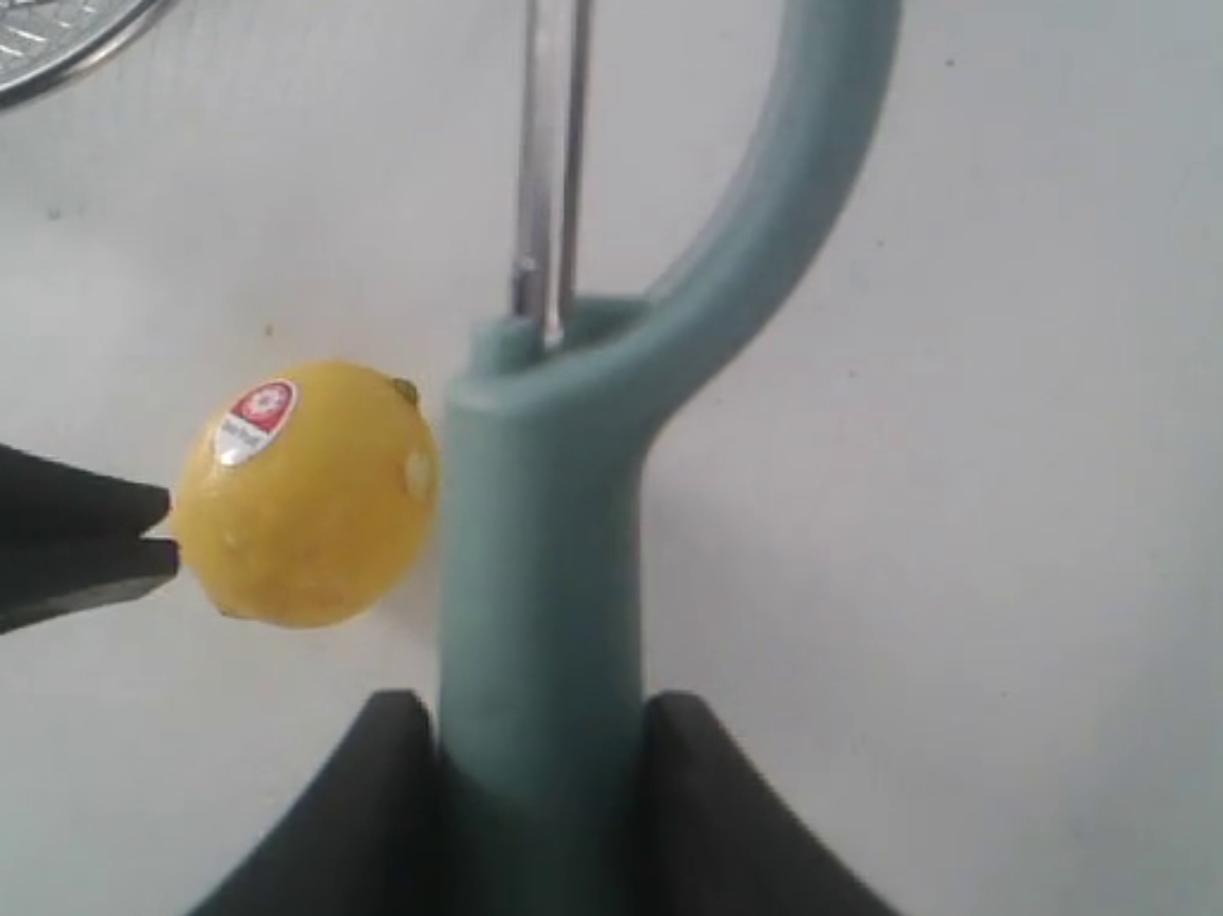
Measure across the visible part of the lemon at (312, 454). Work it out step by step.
True size: about 6.1 cm
Edges: (282, 624), (329, 359)
Size in pixels = sqrt((329 - 282)^2 + (624 - 359)^2) = 269 px
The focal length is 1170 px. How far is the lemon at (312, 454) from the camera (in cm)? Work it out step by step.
Depth = focal length * true size / size in pixels = 1170 * 6.1 / 269 = 26.5 cm
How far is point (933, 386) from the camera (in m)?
0.285
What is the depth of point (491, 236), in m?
0.298
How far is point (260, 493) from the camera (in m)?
0.250
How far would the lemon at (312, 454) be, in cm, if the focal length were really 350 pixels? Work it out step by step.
Depth = focal length * true size / size in pixels = 350 * 6.1 / 269 = 7.9 cm
